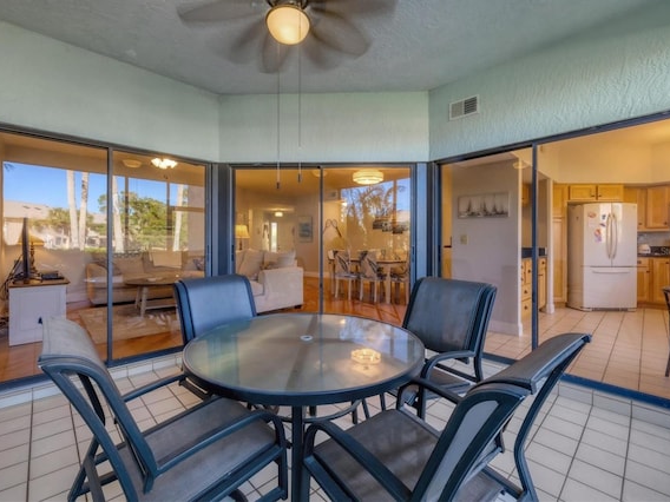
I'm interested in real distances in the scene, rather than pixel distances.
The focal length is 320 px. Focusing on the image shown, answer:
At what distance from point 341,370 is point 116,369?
2.53m

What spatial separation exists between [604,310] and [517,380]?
548cm

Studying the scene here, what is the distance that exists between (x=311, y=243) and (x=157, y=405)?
4935 millimetres

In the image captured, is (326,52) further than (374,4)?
Yes

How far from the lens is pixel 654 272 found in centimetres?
435

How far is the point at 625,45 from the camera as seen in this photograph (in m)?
2.34

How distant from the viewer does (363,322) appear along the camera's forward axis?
205cm

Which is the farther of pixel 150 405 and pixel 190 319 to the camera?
pixel 150 405

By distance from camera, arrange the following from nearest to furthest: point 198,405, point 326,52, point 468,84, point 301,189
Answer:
point 198,405 < point 326,52 < point 468,84 < point 301,189

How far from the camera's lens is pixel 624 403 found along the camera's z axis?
2.34m

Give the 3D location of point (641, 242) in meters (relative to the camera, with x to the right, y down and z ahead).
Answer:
(4.32, -0.13, 4.63)

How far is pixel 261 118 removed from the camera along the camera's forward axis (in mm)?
3516

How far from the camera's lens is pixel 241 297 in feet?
7.27

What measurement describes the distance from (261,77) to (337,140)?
0.99m

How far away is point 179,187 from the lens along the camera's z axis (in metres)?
4.09

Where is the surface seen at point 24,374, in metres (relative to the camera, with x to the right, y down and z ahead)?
(-2.61, 1.03, 2.58)

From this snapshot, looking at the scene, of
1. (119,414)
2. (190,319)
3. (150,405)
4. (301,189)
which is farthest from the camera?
(301,189)

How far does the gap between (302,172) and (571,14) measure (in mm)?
2646

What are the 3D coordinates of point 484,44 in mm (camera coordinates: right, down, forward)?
(1220, -1701, 2647)

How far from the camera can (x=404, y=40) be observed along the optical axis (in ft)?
8.42

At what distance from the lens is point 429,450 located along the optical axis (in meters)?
1.21

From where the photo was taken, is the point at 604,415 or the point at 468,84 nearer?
the point at 604,415

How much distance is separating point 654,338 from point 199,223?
5338 mm
